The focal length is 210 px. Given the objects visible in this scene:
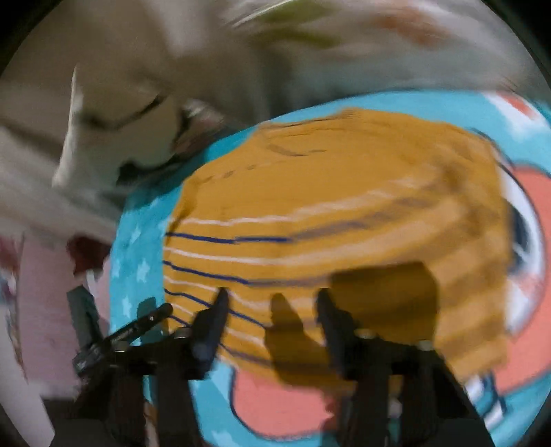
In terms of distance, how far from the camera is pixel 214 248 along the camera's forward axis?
25.7cm

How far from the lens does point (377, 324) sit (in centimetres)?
15.2

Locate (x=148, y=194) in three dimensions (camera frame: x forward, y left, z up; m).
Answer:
(0.433, 0.295, 0.096)

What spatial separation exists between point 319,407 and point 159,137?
42.6 centimetres

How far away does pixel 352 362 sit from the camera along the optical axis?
0.067 meters

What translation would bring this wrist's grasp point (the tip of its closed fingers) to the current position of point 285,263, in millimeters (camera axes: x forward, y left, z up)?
(79, -11, 8)

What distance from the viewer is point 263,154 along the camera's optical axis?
0.266 metres

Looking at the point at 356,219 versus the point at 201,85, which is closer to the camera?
the point at 356,219

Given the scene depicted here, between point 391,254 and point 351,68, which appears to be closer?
point 391,254

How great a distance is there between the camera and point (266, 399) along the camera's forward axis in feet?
0.596

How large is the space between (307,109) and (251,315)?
28.1 centimetres

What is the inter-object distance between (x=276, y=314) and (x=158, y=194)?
1.184 ft

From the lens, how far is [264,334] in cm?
20.0

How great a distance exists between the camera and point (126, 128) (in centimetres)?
22.8

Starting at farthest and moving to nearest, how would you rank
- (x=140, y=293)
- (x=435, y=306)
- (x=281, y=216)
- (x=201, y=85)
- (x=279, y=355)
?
(x=140, y=293) → (x=201, y=85) → (x=281, y=216) → (x=279, y=355) → (x=435, y=306)

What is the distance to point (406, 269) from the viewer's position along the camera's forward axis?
0.153 meters

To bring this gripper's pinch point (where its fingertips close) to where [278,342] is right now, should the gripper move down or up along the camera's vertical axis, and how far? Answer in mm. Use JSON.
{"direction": "down", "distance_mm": 69}

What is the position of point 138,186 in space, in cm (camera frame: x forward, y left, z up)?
(46.1, 35.0, 12.8)

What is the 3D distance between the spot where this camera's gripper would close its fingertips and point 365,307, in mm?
88

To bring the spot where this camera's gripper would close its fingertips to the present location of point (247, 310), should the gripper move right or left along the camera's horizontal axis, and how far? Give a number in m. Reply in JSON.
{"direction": "left", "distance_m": 0.029}

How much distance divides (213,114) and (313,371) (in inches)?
16.05

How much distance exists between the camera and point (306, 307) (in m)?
0.187

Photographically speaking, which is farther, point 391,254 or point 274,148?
point 274,148

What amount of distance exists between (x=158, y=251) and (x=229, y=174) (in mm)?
195

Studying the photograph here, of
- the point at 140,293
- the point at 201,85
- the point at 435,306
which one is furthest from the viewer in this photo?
the point at 140,293

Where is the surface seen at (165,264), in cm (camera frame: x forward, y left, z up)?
(30.1, 16.8, -4.5)
